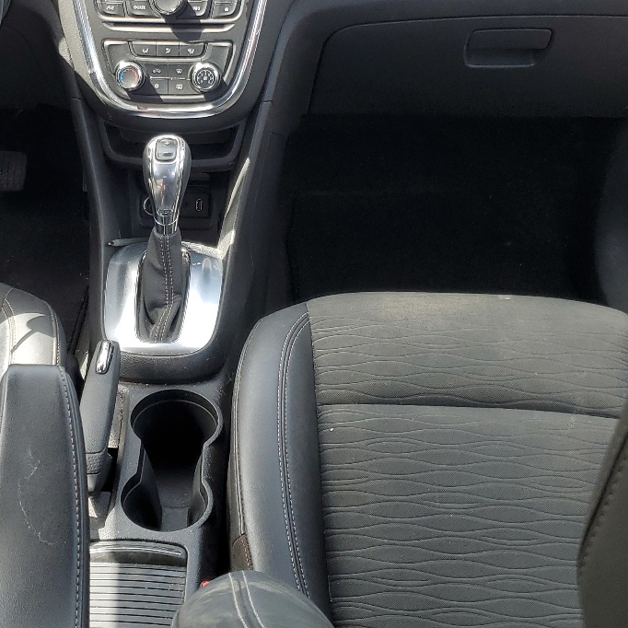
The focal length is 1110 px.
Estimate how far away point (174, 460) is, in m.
1.016
